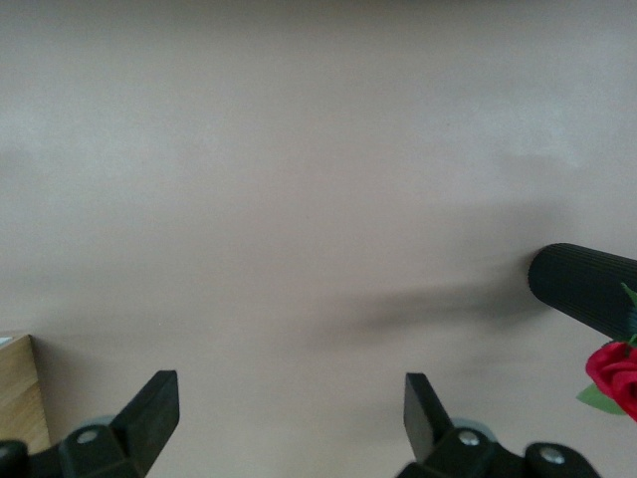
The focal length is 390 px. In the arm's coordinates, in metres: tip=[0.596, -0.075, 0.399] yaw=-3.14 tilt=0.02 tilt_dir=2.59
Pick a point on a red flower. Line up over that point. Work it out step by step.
Red flower: at (612, 370)
Going straight down, the gripper lands at: (306, 247)
Gap right in the picture ≈ 0.200 m
Gap up in the picture ≈ -0.036 m
Picture right, in the arm's axes = (cos(yaw), sin(yaw)) = (cos(-3.14), sin(-3.14)) = (-1.000, -0.002)
Picture up, in the arm's axes = (-sin(yaw), cos(yaw)) = (0.002, -1.000)
Move = gap right * picture right + gap up * picture up = 0.200 * (-1.000, -0.002) + (-0.036) * (0.002, -1.000) = (-0.200, 0.036) m
Goal = tip + move = (0.596, -0.075) + (-0.200, 0.036) = (0.396, -0.039) m
Distance to move = sqrt((-0.200)^2 + 0.036^2) = 0.203 m
Lined up before moving (within 0.02 m)? 0.203 >= 0.02, so no
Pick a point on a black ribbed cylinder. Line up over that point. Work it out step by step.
Black ribbed cylinder: at (583, 289)
Going straight down, the gripper lands at: (306, 247)
Gap right in the picture ≈ 0.331 m
Gap up in the picture ≈ -0.039 m
Picture right, in the arm's axes = (cos(yaw), sin(yaw)) = (cos(-3.14), sin(-3.14)) = (-1.000, -0.002)
Picture up, in the arm's axes = (-sin(yaw), cos(yaw)) = (0.002, -1.000)
Move = gap right * picture right + gap up * picture up = 0.331 * (-1.000, -0.002) + (-0.039) * (0.002, -1.000) = (-0.331, 0.038) m
Goal = tip + move = (0.596, -0.075) + (-0.331, 0.038) = (0.265, -0.037) m
Distance to move = sqrt((-0.331)^2 + 0.038^2) = 0.333 m
Lined up before moving (within 0.02 m)? 0.333 >= 0.02, so no
